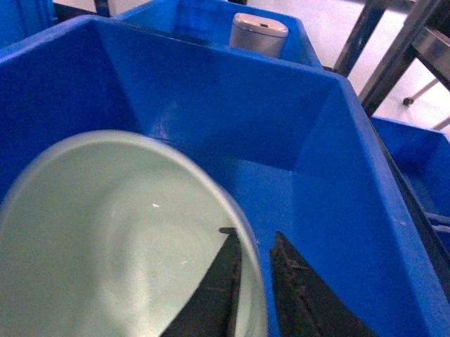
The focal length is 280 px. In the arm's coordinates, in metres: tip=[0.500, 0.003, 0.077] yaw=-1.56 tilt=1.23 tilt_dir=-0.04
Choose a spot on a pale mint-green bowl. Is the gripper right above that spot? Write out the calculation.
Pale mint-green bowl: at (111, 219)
Going straight down, the gripper lands at: (254, 237)
Offset right in the image ≈ -0.062 m
Offset up in the image ≈ 0.023 m
Image right, in the arm's axes = (cos(yaw), sin(yaw)) = (cos(-1.56), sin(-1.56)) = (0.011, -1.000)
Image up, in the arm's axes = (-sin(yaw), cos(yaw)) = (1.000, 0.011)
Move = offset right * image right + offset up * image up = -0.062 * (0.011, -1.000) + 0.023 * (1.000, 0.011) = (0.022, 0.062) m
New position = tip + move = (0.500, 0.003) + (0.022, 0.062) = (0.522, 0.065) m
Length of the move = sqrt(0.022^2 + 0.062^2) = 0.066 m
Lined up (within 0.02 m)? 0.066 >= 0.02, so no
